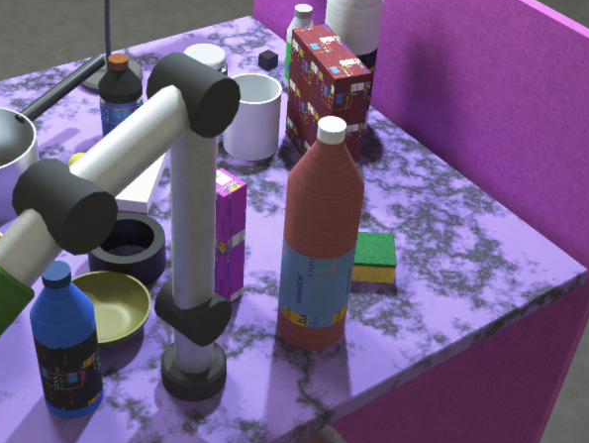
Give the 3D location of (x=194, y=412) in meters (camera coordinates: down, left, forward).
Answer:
(0.223, 0.117, 1.029)

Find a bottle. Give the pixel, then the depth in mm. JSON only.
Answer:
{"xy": [320, 240], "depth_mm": 999}

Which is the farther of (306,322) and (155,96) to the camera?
(306,322)

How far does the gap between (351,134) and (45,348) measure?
0.589m

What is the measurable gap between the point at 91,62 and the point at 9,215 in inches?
11.15

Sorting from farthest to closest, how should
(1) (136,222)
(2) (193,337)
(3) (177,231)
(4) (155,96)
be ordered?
1. (1) (136,222)
2. (2) (193,337)
3. (3) (177,231)
4. (4) (155,96)

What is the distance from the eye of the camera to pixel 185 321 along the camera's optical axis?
961 mm

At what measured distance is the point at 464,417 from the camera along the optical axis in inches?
65.95

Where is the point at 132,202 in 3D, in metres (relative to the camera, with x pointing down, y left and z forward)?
(-0.027, 0.237, 1.289)

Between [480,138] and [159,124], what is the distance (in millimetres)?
737

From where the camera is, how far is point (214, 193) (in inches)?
34.65

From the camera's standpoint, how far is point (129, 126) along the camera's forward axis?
30.03 inches

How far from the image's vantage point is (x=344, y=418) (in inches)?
82.24

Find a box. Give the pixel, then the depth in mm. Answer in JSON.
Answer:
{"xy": [325, 88], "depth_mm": 1290}

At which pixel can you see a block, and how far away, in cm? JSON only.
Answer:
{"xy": [267, 59], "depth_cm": 162.1}

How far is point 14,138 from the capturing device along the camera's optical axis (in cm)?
134.4

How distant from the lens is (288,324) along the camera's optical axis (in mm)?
1104

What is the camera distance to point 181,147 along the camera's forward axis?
0.829 meters

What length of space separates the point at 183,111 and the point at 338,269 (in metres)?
0.329

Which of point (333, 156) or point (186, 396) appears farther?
point (186, 396)
